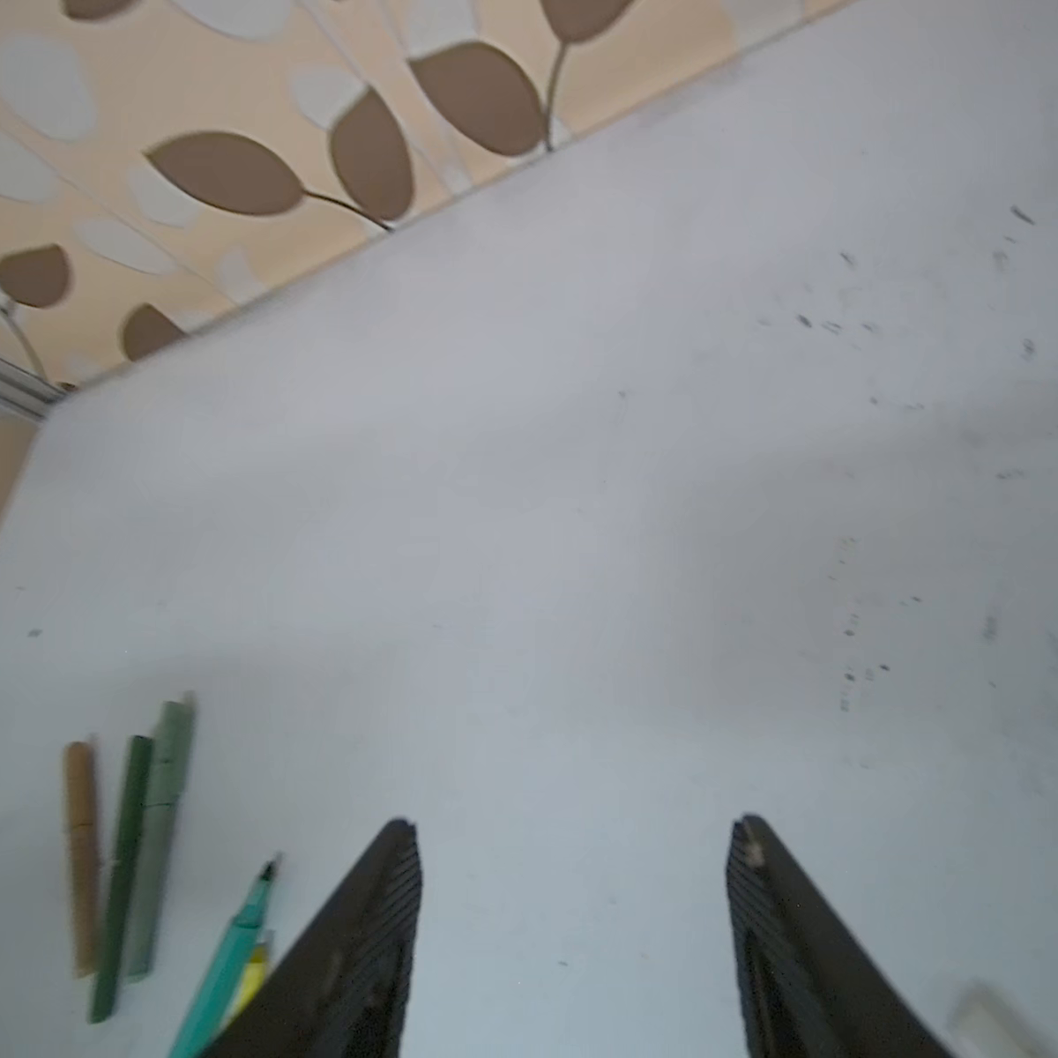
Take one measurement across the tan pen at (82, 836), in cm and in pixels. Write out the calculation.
Real size ≈ 13.4 cm
Edges: (77, 741), (90, 973)
Apparent size = sqrt((90 - 77)^2 + (973 - 741)^2) = 232 px
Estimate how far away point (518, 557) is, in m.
0.312
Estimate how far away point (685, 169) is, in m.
0.373
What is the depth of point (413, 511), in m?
0.359
